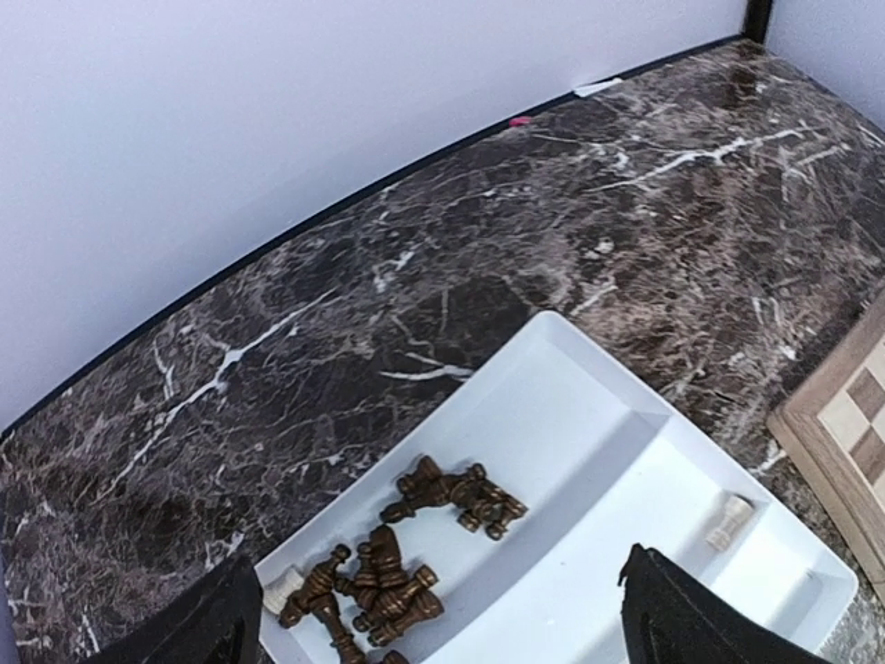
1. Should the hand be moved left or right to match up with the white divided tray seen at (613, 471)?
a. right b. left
a
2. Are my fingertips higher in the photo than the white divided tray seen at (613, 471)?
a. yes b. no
b
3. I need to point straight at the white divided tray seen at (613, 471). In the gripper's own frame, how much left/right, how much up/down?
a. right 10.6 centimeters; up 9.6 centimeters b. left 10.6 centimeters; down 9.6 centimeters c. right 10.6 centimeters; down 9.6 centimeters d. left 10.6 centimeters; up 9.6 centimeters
c
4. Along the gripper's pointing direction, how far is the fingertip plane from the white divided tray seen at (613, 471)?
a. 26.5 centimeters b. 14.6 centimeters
b
